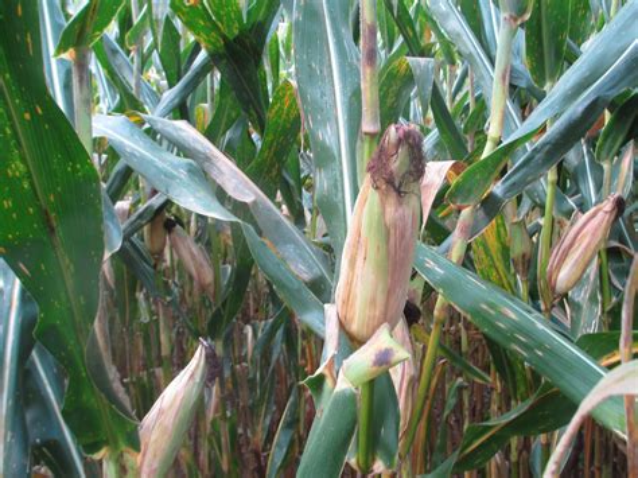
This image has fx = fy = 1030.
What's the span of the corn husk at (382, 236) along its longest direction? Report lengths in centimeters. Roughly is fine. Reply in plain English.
around 21 centimetres

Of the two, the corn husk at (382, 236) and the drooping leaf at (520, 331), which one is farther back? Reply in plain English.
I think the drooping leaf.

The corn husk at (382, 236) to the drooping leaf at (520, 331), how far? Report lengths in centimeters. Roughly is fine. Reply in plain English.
Approximately 27 centimetres.

